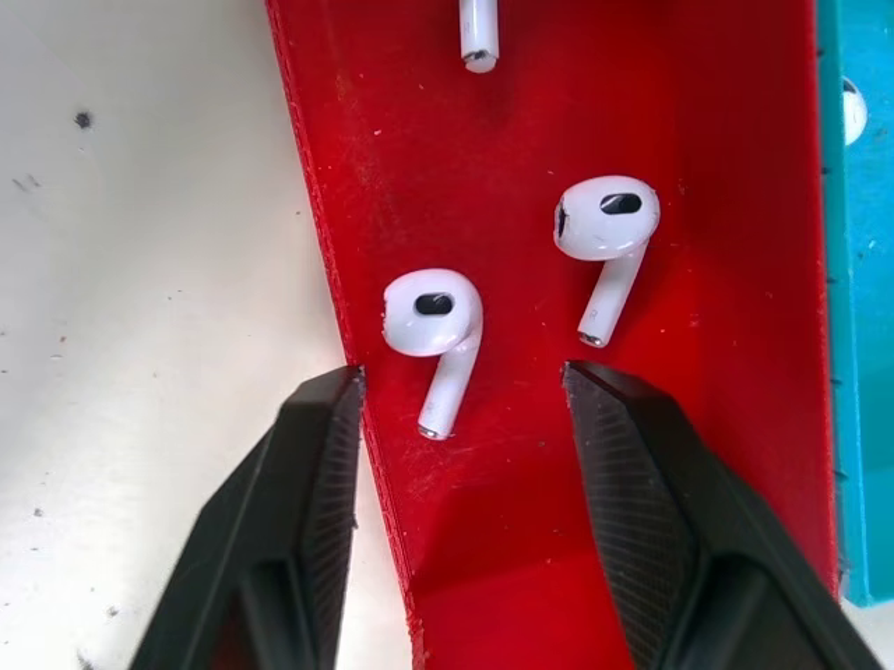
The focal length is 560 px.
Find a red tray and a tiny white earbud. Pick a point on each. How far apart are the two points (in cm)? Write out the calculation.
Red tray: at (439, 166), depth ≈ 11.6 cm
Tiny white earbud: at (479, 34), depth ≈ 9.8 cm
Offset in the image plane ≈ 2.0 cm
Depth offset = 11.6 - 9.8 = 1.8 cm
Total distance = √(offset in the image plane² + depth offset²) = √(2.0² + 1.8²) = 2.7 cm
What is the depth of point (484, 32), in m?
0.099
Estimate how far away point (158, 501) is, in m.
0.124
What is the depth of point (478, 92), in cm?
11.4
